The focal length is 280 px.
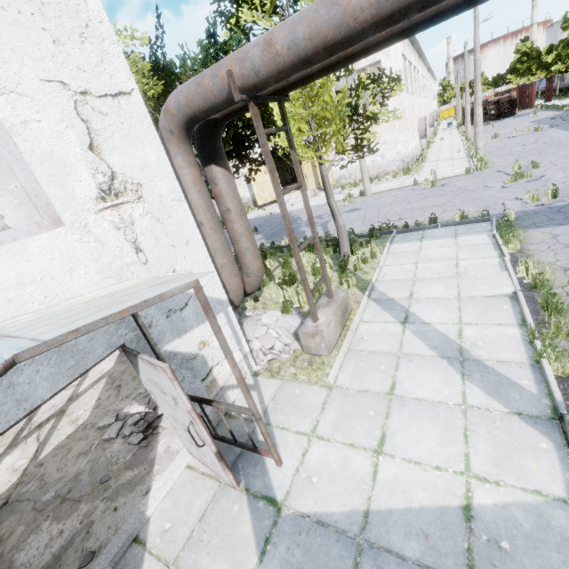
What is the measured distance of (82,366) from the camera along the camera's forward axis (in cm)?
336

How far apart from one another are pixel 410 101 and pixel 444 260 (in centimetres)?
2171

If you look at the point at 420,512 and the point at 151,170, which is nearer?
the point at 420,512

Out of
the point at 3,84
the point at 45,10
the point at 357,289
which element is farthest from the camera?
the point at 357,289

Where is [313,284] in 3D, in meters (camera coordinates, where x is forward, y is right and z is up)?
(8.48, 0.86, 0.01)

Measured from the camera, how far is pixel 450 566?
2.70 m

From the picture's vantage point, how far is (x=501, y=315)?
5.46 m

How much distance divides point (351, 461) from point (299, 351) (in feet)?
8.79

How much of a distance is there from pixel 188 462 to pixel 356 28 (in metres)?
6.41

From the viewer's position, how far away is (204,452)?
3830 mm

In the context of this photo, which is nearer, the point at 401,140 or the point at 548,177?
the point at 548,177

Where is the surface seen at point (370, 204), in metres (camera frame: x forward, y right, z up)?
(16.55, 4.99, 4.63)

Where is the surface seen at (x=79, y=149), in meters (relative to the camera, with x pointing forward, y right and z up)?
(3.44, -2.48, 1.63)

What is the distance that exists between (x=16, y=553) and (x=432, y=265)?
32.3 feet

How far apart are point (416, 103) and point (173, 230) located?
3202 cm

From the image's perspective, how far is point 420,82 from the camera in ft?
108

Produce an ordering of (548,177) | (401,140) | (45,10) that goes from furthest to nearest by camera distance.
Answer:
1. (401,140)
2. (548,177)
3. (45,10)

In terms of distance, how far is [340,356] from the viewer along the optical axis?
5.55m

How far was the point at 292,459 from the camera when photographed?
411cm

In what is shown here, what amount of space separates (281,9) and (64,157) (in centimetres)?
787

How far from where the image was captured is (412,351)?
5289 mm

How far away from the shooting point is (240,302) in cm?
680

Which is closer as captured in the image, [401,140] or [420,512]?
[420,512]
